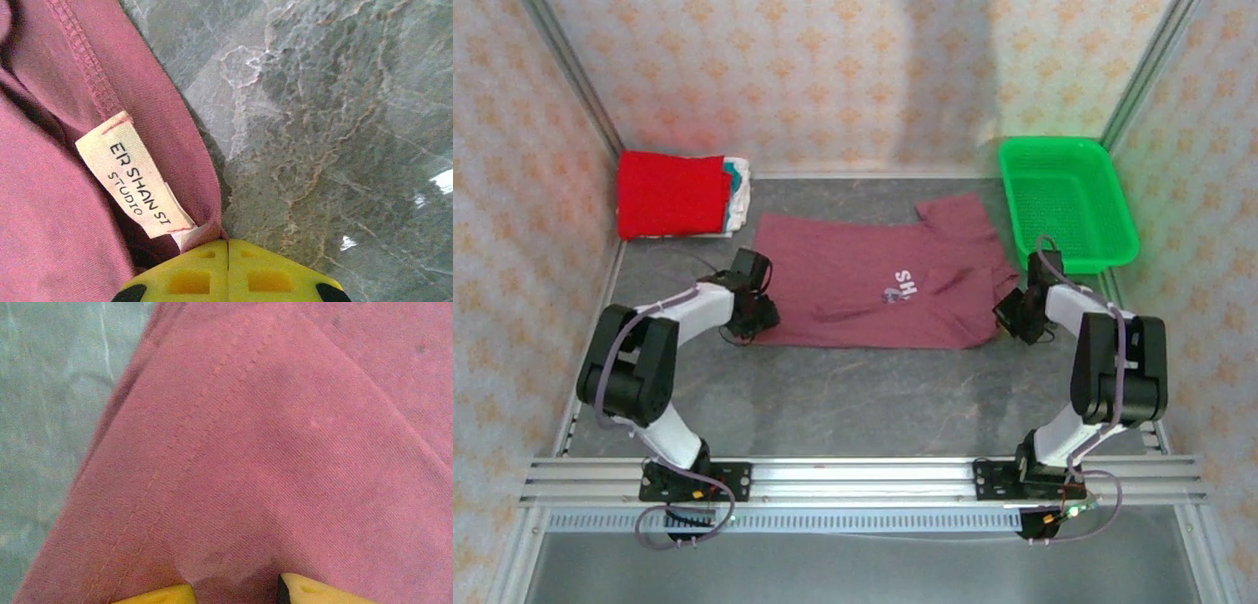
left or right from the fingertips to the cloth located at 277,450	right
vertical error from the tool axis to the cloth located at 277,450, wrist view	up: 4 centimeters
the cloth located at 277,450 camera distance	9 centimeters
